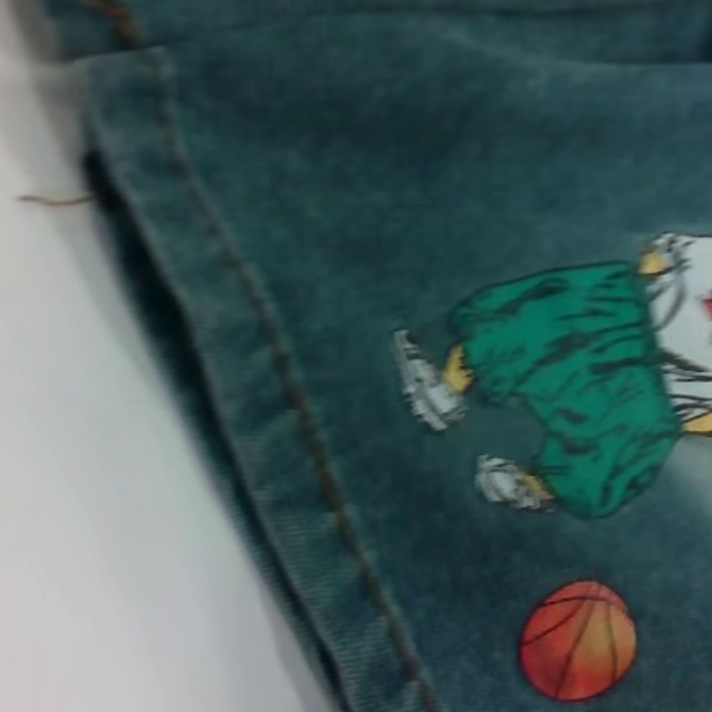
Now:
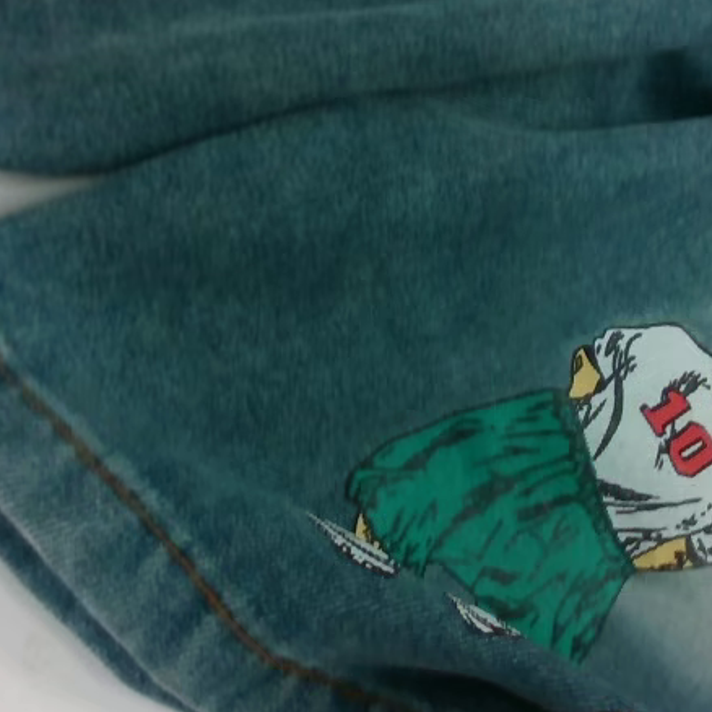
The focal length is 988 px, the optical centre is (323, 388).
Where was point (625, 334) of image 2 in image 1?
[680, 238]
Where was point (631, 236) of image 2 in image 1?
[690, 155]
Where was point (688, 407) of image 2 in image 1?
out of view
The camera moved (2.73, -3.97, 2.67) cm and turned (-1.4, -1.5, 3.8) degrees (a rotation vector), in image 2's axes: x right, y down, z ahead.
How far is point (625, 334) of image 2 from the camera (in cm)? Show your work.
In image 1: (680, 238)
Lens distortion: small
Without the rotation = (680, 238) rotated by (1.4, 1.5, -3.8) degrees = (699, 187)
Shift in y = 187 - 334 = -147 px
Pixels from centre = 187 - 388 = -201 px
Depth = (focal length × move down - pixels from centre × move ahead) / shift = (988 × (-3.97) - (-201) × 2.67) / (-147) = (-3922.36 - (-536.67)) / (-147) = -3385.69 / (-147) = 23.0 cm
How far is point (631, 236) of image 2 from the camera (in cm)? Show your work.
In image 1: (690, 155)
Lens distortion: small
Without the rotation = (690, 155) rotated by (1.4, 1.5, -3.8) degrees = (705, 102)
Shift in y = 102 - 236 = -134 px
Pixels from centre = 102 - 388 = -286 px
Depth = (focal length × move down - pixels from centre × move ahead) / shift = (988 × (-3.97) - (-286) × 2.67) / (-134) = (-3922.36 - (-763.62)) / (-134) = -3158.74 / (-134) = 23.6 cm
